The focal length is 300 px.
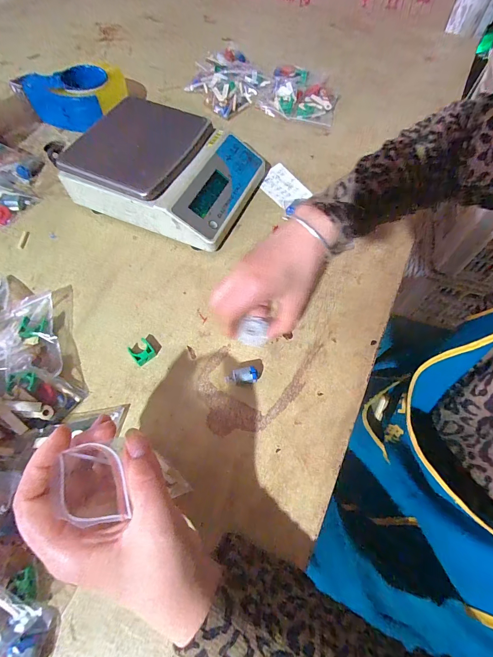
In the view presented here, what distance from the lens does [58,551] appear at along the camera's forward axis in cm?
17.5

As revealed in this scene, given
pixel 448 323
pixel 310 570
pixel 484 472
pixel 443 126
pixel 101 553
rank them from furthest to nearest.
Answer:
pixel 448 323 > pixel 310 570 > pixel 443 126 > pixel 484 472 > pixel 101 553

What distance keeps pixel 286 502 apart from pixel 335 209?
0.943ft

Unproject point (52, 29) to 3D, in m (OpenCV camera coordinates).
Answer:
(-0.454, -0.701, 0.707)

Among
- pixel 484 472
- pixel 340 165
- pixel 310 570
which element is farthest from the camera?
pixel 340 165

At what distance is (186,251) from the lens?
1.396 feet

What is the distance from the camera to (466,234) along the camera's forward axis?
0.543 meters

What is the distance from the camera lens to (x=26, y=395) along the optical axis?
11.89 inches

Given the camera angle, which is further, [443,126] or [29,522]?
[443,126]

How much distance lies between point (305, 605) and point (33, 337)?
36.9cm

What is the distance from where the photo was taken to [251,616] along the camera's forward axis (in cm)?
20.2

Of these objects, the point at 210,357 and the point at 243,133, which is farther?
the point at 243,133

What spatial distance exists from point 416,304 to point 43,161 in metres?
0.806

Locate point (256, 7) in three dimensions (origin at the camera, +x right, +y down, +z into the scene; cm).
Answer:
(2.6, -82.9, 78.0)

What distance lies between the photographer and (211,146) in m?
0.440

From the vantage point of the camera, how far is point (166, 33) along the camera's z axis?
2.483 ft

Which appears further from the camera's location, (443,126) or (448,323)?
(448,323)

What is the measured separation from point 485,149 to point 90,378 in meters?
0.460

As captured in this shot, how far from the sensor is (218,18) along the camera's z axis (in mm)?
780

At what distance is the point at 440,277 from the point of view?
614 mm

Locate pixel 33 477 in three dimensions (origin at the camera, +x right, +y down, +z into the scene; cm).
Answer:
(-13.4, 9.3, 18.9)

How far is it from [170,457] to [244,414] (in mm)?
87

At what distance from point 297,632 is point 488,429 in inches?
8.07
